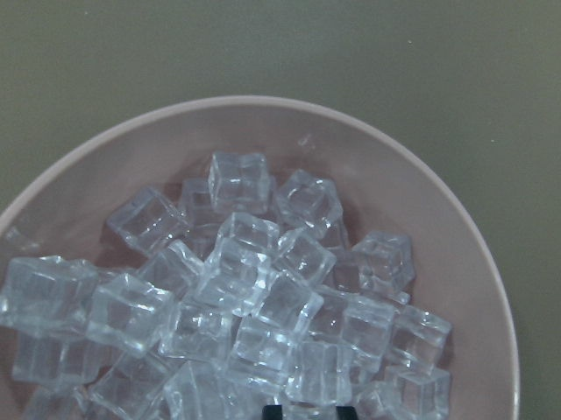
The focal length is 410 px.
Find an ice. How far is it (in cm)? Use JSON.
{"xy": [149, 220], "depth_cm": 18.2}
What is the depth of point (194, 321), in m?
0.163
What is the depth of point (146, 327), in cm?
15.4
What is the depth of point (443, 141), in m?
0.287
